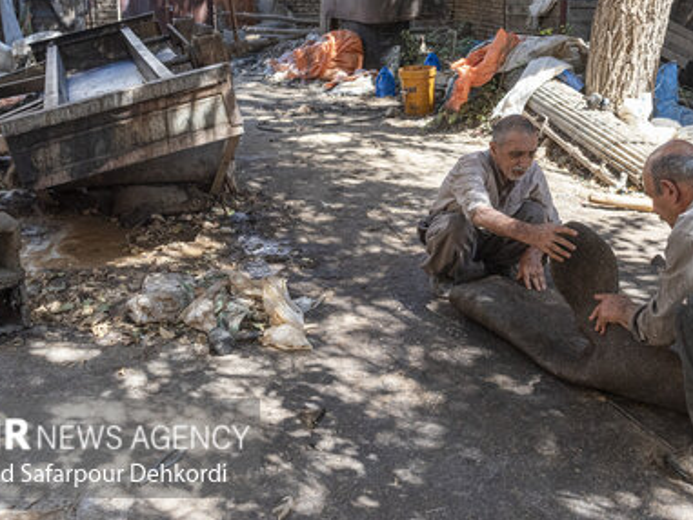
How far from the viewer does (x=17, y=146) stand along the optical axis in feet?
15.3

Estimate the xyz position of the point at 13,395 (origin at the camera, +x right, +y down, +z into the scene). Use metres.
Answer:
(-1.47, 0.60, 3.69)

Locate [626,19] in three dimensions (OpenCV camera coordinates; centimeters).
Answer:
(281, -242, 762)

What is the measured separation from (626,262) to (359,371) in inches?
91.0

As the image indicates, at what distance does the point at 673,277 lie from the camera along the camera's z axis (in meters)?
2.82

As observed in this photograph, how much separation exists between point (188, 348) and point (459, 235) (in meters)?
1.53

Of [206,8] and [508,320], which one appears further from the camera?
[206,8]

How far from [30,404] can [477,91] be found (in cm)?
702

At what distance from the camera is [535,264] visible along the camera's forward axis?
420 centimetres

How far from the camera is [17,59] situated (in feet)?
36.2

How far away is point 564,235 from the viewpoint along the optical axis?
3667 mm

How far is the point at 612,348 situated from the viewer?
3445 millimetres

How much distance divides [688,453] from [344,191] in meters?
4.32

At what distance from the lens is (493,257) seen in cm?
450

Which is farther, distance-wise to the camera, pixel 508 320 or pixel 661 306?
pixel 508 320

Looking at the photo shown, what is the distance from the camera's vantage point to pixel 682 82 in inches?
406

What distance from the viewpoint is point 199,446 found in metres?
3.34

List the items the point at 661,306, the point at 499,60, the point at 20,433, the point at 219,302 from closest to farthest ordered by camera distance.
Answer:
the point at 661,306, the point at 20,433, the point at 219,302, the point at 499,60

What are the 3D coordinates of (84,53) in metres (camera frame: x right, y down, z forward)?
(-2.69, -2.14, 8.36)

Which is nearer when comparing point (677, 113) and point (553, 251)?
point (553, 251)

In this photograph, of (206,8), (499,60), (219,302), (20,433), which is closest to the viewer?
(20,433)

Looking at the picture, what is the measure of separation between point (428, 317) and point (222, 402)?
4.38 feet

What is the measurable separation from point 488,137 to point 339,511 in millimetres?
6489
